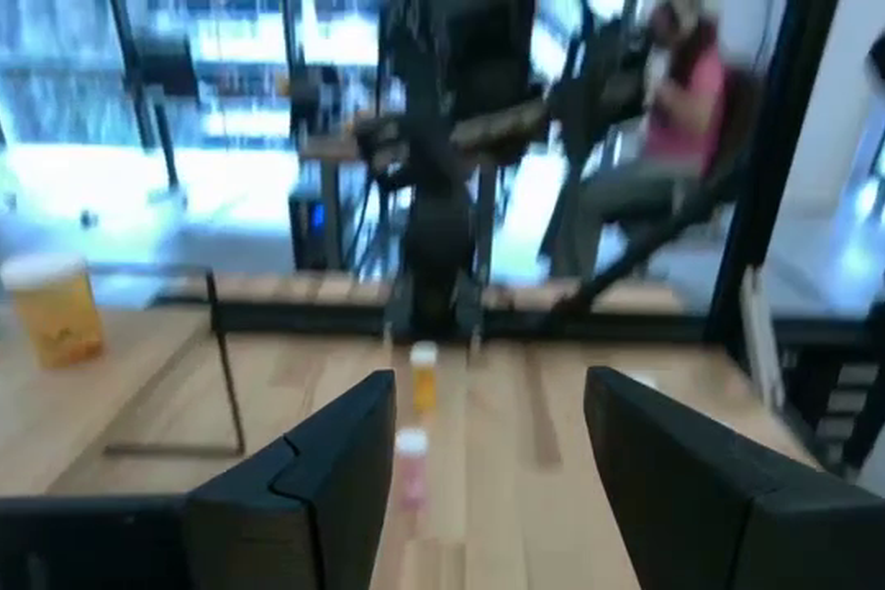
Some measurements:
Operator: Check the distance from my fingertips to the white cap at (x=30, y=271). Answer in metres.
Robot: 0.335 m
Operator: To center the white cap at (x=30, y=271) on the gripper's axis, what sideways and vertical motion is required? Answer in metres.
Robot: left 0.260 m, down 0.037 m
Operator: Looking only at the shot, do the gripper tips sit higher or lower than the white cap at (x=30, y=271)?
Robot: lower
